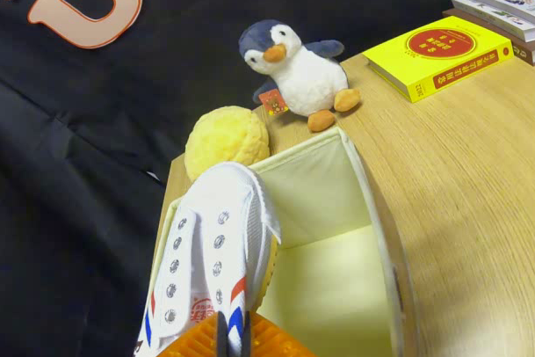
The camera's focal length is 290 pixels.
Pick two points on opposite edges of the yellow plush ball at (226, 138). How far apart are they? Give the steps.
Actual size ≈ 14.2 cm
Edge pixels: (185, 150), (265, 127)
Size in pixels = √((265 − 185)² + (150 − 127)²) = 83 px
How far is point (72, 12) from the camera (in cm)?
52.0
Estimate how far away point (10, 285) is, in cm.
56.9
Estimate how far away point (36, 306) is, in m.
0.613
